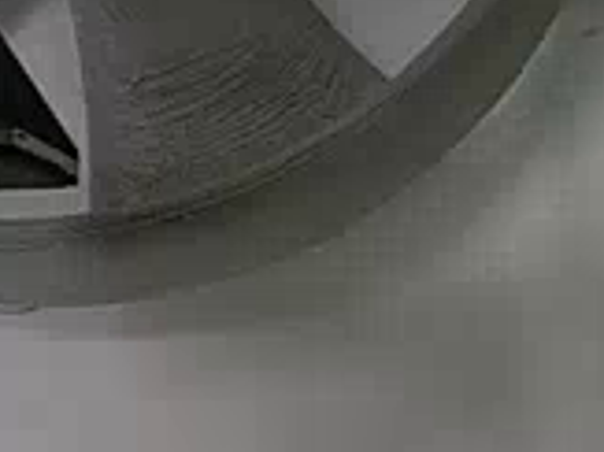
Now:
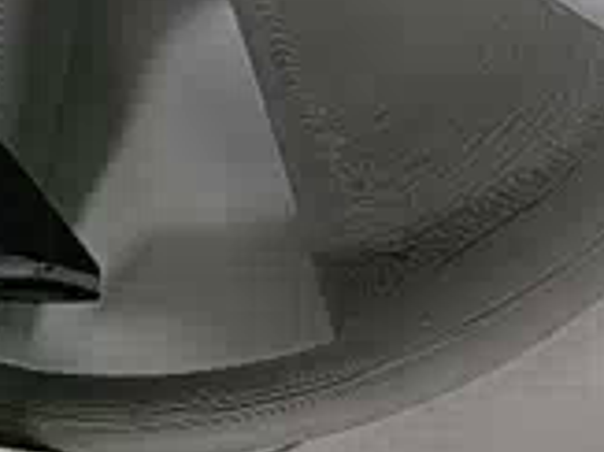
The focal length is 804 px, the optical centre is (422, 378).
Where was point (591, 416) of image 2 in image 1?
[295, 354]
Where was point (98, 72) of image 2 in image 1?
out of view
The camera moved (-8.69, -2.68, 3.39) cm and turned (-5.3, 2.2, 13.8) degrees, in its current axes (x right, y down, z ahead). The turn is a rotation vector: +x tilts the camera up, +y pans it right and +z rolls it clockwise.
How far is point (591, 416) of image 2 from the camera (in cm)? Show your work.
In image 1: (295, 354)
Lens distortion: small
With the camera's turn undone = (295, 354) rotated by (5.3, -2.2, -13.8) degrees = (252, 315)
Disparity in x = 252 - 591 = -339 px
Pixels from centre = 252 - 422 = -170 px
Depth = (focal length * move right - pixels from centre * move ahead) / disparity = (804 * (-8.69) - (-170) * 3.39) / (-339) = (-6986.76 - (-576.3)) / (-339) = -6410.46 / (-339) = 18.9 cm
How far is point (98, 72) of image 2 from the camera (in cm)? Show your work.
In image 1: out of view, so can't triangulate
Depth by eye ≈ 18.4 cm
